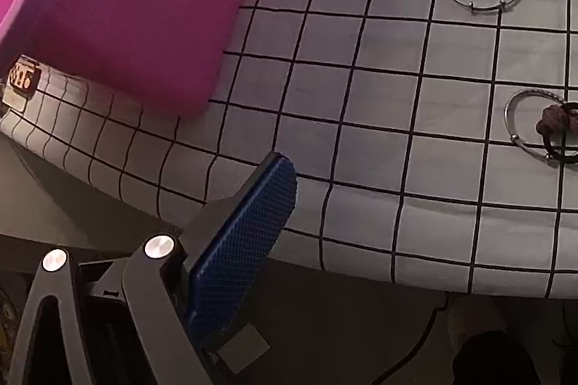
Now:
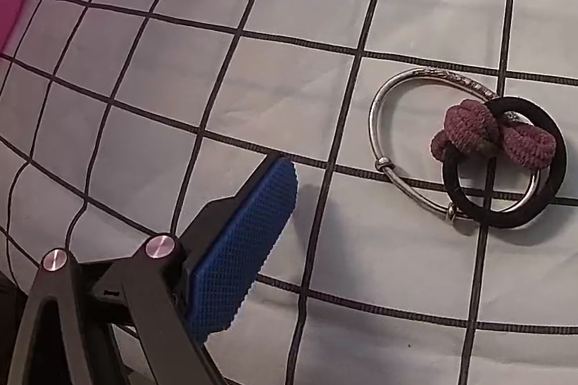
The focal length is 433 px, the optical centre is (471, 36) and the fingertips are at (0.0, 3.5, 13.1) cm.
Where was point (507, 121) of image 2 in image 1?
[571, 113]
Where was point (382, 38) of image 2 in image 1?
[504, 73]
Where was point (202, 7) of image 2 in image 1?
[392, 61]
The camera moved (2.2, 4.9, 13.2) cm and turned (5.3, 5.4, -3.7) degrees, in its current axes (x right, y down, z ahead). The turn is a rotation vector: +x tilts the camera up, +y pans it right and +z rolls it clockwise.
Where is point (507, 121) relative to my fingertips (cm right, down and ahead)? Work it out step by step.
In image 1: (571, 113)
Lens distortion: too large to triangulate
Depth ≈ 11.9 cm
Right of the camera = (x − centre x) × depth ÷ focal length = (507 − 471) × 11.9 ÷ 433 = 1.0 cm
Down from the camera = (y − centre y) × depth ÷ focal length = (121 − 36) × 11.9 ÷ 433 = 2.3 cm
From the fingertips = (right, down, depth) − fingertips = (1.0, 2.3, 11.9) − (0.0, 3.5, 13.1) = (1.0, -1.2, -1.2) cm
Between the fingers? maybe
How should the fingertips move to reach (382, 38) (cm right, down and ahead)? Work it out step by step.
In image 1: (504, 73)
Lens distortion: small
With the camera's turn undone = (504, 73) rotated by (-5.3, -5.4, 3.7) degrees = (459, 114)
Shift in x = 459 − 382 = 77 px
Pixels from centre = 459 − 471 = -12 px
Depth = (focal length × move right − pixels from centre × move ahead) ÷ shift = (433 × 2.2 − (-12) × 13.2) ÷ 77 = (952.6 − (-158.4)) ÷ 77 = 1111 ÷ 77 = 14.4 cm
Right of the camera = (x − centre x) × depth ÷ focal length = (382 − 471) × 14.4 ÷ 433 = -3.0 cm
Down from the camera = (y − centre y) × depth ÷ focal length = (38 − 36) × 14.4 ÷ 433 = 0.1 cm
From the fingertips = (right, down, depth) − fingertips = (-3.0, 0.1, 14.4) − (0.0, 3.5, 13.1) = (-3.0, -3.4, 1.3) cm
Between the fingers? no
